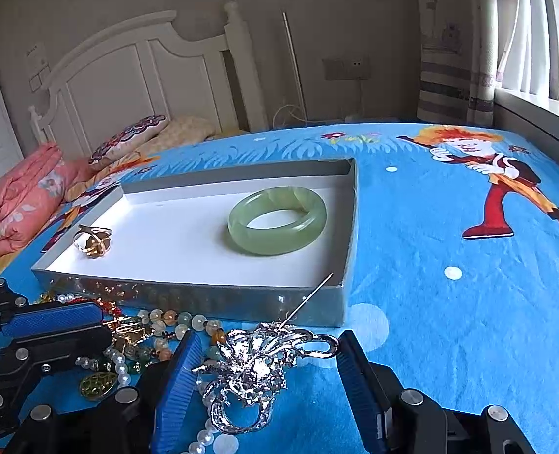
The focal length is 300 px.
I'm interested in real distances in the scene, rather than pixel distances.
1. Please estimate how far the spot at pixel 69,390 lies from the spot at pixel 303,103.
About 115.2 cm.
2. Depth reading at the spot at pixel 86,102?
About 129.9 cm.
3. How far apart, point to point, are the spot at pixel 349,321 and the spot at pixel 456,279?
About 7.7 cm.
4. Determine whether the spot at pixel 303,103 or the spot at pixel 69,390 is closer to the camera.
The spot at pixel 69,390.
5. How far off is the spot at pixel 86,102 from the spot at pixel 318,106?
About 120.6 cm.
